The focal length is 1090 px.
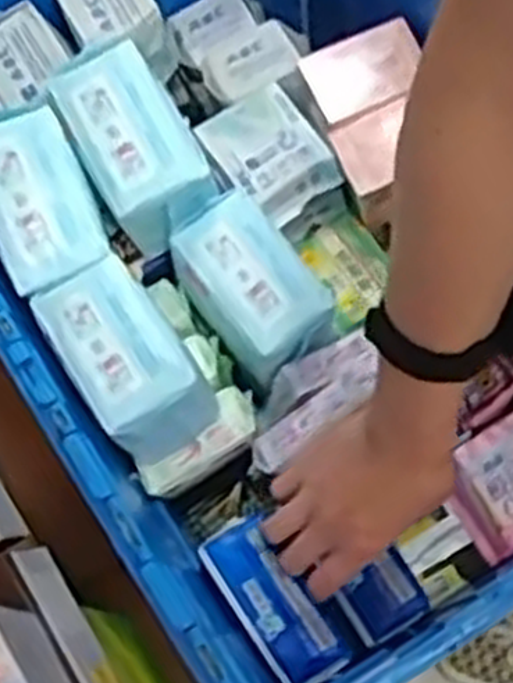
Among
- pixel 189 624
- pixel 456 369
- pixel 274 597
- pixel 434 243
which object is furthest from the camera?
pixel 274 597

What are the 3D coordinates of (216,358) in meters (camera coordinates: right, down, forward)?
(-0.030, 0.014, 0.830)

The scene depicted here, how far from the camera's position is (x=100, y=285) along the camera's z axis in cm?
75.7

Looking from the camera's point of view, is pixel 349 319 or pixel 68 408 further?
pixel 349 319

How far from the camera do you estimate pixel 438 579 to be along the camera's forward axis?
847 millimetres

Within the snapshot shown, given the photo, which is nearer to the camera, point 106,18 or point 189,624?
point 189,624

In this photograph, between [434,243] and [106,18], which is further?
[106,18]

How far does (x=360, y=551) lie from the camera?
70.0 centimetres

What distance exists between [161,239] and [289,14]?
0.32m

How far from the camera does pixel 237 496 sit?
2.949 ft

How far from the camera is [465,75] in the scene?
0.44 m

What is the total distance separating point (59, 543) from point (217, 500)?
1.268 feet

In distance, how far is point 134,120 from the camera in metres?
0.79

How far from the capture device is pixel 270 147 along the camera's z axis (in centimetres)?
85.6

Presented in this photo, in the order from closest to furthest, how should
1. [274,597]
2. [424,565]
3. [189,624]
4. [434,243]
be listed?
1. [434,243]
2. [189,624]
3. [274,597]
4. [424,565]

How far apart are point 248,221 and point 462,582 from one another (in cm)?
32.7

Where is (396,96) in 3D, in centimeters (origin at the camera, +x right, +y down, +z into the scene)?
(10.9, -18.7, 86.7)

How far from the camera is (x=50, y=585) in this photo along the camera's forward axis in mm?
974

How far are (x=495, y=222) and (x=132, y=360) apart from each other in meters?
0.30

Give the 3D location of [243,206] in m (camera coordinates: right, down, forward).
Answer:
(-0.008, -0.095, 0.800)

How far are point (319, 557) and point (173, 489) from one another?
138 millimetres

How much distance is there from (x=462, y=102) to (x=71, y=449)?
0.38 meters

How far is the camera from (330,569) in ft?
2.35
